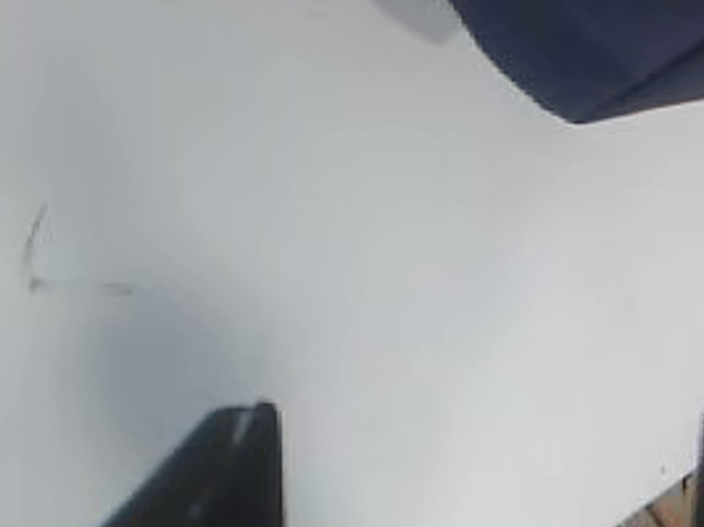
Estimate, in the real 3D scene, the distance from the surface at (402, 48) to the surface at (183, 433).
4.6 inches.
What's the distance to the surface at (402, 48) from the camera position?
13.9 inches.
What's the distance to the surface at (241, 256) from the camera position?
13.4 inches.
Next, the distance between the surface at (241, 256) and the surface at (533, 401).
3.8 inches.
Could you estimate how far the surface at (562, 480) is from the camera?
14.9 inches.
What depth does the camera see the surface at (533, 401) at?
14.7 inches.
